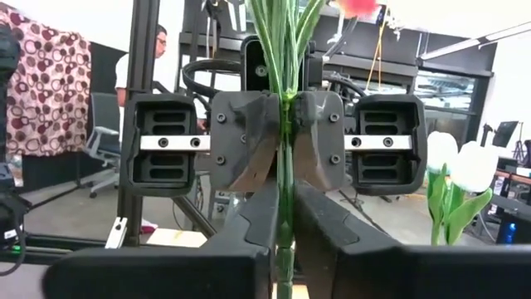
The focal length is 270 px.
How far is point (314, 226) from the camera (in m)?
0.075
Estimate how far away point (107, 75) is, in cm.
350.9
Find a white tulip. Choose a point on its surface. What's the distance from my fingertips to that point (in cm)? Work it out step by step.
Where the fingertips would meet: pixel (291, 193), depth ≈ 10.9 cm
White tulip: pixel (474, 164), depth ≈ 25.8 cm
Forward = object depth - fingertip depth = 25.8 - 10.9 = 14.9 cm
Right of the fingertips ≈ 19.2 cm
Down from the fingertips ≈ -0.2 cm
Distance = √(forward² + right² + down²) = √(14.9² + 19.2² + (-0.2)²) = 24.3 cm
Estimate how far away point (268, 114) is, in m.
0.109
